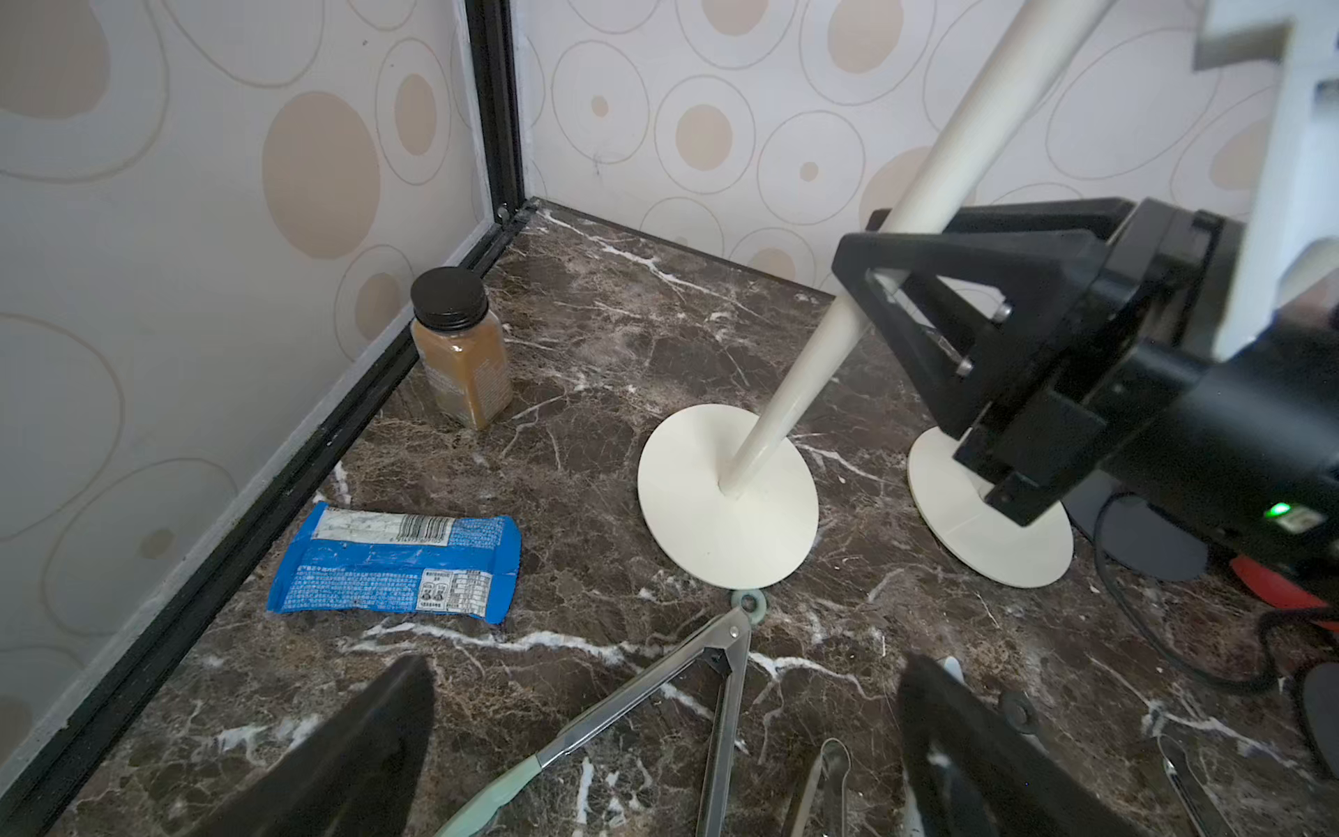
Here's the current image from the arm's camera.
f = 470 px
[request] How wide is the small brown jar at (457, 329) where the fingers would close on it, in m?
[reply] 0.053 metres
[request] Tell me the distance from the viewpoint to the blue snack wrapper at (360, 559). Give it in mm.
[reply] 279 millimetres
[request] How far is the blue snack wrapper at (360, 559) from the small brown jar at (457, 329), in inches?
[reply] 5.5 inches
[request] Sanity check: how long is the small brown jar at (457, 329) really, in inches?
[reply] 4.2 inches
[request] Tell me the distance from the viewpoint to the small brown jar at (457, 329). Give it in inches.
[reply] 11.2 inches
